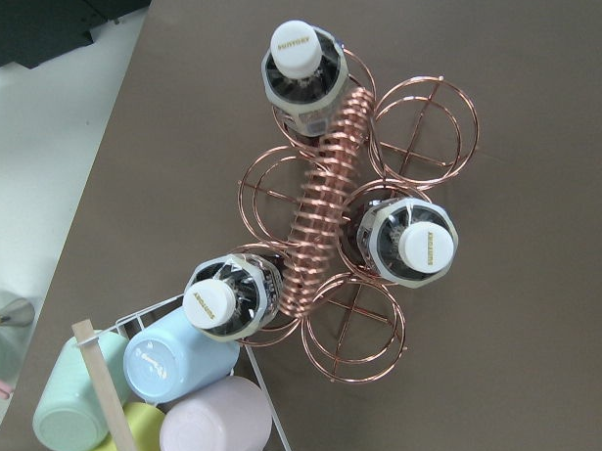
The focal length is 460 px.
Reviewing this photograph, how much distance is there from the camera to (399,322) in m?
0.474

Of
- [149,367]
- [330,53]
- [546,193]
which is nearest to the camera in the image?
[330,53]

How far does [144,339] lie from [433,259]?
0.727ft

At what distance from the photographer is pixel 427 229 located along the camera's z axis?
276mm

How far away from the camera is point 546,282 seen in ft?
1.477

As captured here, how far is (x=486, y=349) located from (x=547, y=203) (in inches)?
6.24

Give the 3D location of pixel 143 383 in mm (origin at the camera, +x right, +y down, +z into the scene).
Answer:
(-119, 120, 344)

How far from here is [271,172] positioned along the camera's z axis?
484mm

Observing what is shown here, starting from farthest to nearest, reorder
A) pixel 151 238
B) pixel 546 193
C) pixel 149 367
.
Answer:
pixel 151 238 → pixel 546 193 → pixel 149 367

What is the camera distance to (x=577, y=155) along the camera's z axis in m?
0.441

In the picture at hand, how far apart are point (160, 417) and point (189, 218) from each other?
0.667ft

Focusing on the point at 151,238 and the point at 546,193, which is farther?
the point at 151,238

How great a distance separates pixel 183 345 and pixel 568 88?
426 millimetres

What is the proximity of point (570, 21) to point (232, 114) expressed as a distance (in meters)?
0.346

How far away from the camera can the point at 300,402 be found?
19.35 inches

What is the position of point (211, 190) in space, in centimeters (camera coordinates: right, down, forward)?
(-9.6, -3.8, 49.4)

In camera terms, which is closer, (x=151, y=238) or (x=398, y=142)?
(x=398, y=142)

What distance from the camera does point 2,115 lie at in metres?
1.453

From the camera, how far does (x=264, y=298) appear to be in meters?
0.333

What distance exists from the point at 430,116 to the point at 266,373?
0.320m

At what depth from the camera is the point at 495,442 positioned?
0.464 m

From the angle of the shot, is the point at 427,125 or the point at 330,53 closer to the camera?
the point at 330,53

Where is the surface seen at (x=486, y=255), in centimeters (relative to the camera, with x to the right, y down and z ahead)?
(18.8, 3.1, 45.8)
